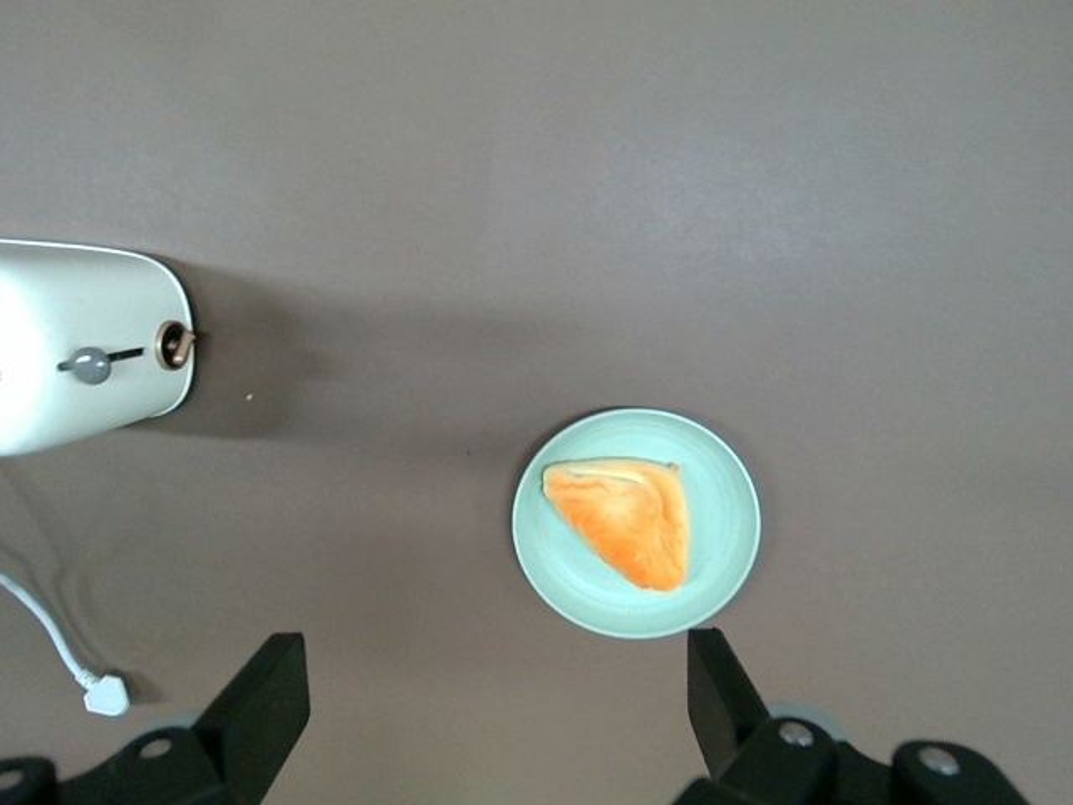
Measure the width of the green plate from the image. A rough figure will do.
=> roughly 8 inches
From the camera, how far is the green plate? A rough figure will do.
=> The depth is 22 inches.
